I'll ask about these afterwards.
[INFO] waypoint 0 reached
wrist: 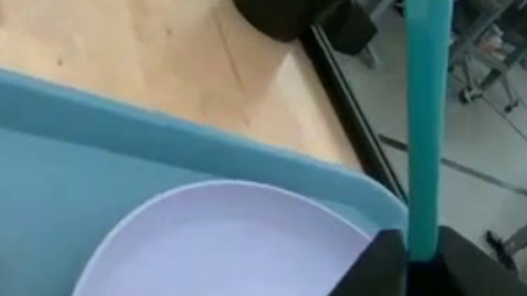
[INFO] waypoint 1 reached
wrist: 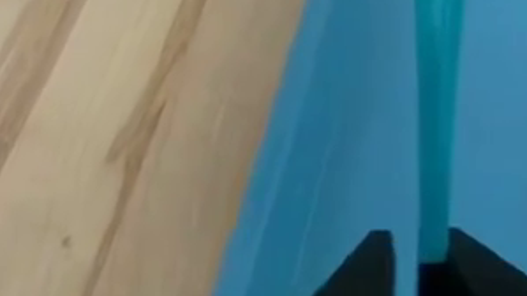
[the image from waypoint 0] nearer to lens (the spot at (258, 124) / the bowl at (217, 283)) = The bowl at (217, 283).
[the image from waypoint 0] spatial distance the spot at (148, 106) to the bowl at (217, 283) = 13.2 cm.
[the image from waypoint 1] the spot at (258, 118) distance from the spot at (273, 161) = 3.6 cm.
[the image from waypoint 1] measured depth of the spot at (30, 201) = 20.5 cm.
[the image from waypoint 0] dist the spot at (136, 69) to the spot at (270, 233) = 14.6 cm.
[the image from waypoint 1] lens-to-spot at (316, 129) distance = 19.7 cm.
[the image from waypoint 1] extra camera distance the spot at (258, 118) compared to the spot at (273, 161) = 3.2 cm.
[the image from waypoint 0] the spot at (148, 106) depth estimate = 37.2 cm.
